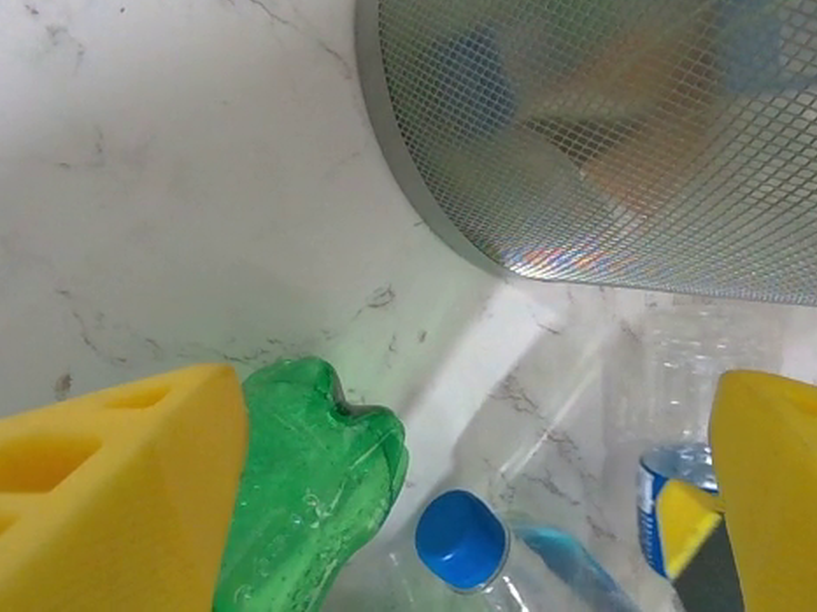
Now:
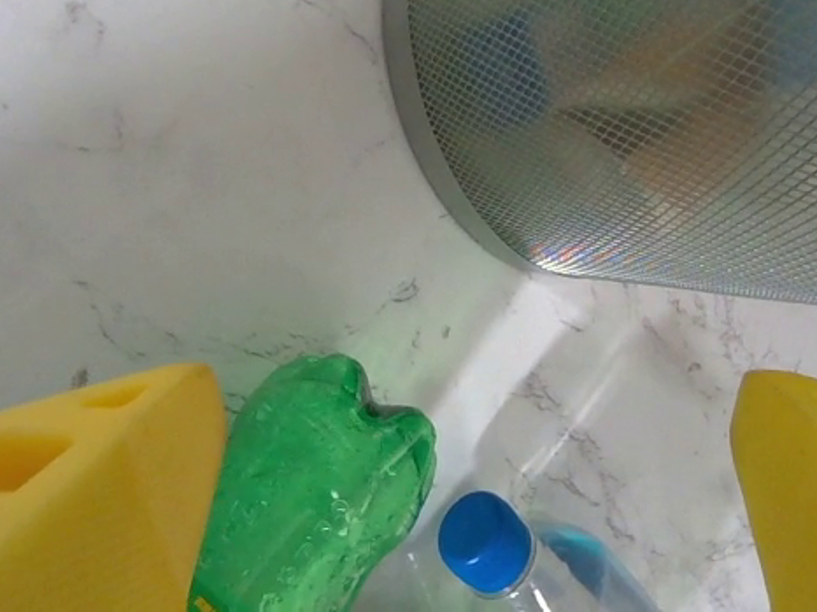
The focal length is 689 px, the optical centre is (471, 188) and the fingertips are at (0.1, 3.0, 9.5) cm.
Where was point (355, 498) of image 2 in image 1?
[325, 493]
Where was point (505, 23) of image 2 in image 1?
[467, 38]
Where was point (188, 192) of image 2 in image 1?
[168, 204]
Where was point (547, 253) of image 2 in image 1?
[519, 258]
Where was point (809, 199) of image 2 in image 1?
[763, 205]
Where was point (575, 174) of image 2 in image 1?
[538, 181]
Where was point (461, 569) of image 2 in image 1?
[437, 565]
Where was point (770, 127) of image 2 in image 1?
[718, 136]
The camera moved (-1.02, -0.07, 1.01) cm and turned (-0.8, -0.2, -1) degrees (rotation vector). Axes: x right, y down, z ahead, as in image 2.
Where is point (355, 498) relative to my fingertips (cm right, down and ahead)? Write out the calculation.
Same point in image 1: (325, 493)
Lens distortion: small
With the camera's turn undone = (325, 493) rotated by (0.8, 0.2, 1) degrees = (323, 479)
Shift in x = 323 - 355 = -32 px
Pixels from centre = 323 - 471 = -148 px
Depth = (focal length * move right - pixels from centre * move ahead) / shift = (689 * (-1.02) - (-148) * 1.01) / (-32) = (-702.78 - (-149.48)) / (-32) = -553.3 / (-32) = 17.3 cm
Right of the camera = (x - centre x) * depth / focal length = (355 - 471) * 17.3 / 689 = -2.9 cm
Down from the camera = (y - centre y) * depth / focal length = (498 - 188) * 17.3 / 689 = 7.8 cm
From the fingertips = (right, down, depth) - fingertips = (-2.9, 7.8, 17.3) - (0.1, 3.0, 9.5) = (-3.0, 4.8, 7.8) cm
Is that point where the fingertips would close? no
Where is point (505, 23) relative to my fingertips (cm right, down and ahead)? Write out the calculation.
Same point in image 1: (467, 38)
Lens distortion: small
With the camera's turn undone = (467, 38) rotated by (0.8, 0.2, 1) degrees = (472, 28)
Shift in x = 472 - 505 = -33 px
Pixels from centre = 472 - 471 = 1 px
Depth = (focal length * move right - pixels from centre * move ahead) / shift = (689 * (-1.02) - 1 * 1.01) / (-33) = (-702.78 - 1.01) / (-33) = -703.79 / (-33) = 21.3 cm
Right of the camera = (x - centre x) * depth / focal length = (505 - 471) * 21.3 / 689 = 1.1 cm
Down from the camera = (y - centre y) * depth / focal length = (23 - 188) * 21.3 / 689 = -5.1 cm
From the fingertips = (right, down, depth) - fingertips = (1.1, -5.1, 21.3) - (0.1, 3.0, 9.5) = (1.0, -8.1, 11.8) cm
Is that point where the fingertips would close? no
